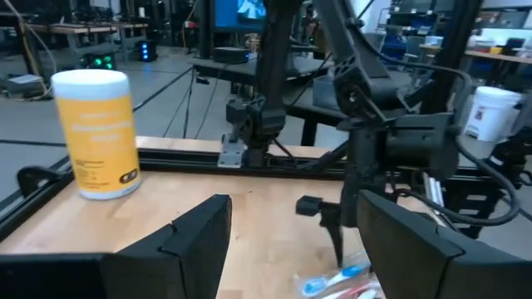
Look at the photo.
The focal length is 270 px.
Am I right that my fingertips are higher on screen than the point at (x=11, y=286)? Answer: yes
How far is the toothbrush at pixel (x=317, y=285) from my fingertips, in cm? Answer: 29.8
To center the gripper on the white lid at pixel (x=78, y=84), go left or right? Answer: left
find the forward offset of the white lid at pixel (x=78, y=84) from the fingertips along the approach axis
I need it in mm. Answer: 312
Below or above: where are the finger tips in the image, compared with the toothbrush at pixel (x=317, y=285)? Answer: above
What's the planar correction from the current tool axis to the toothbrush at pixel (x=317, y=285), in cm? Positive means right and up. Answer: [5.4, -23.3]
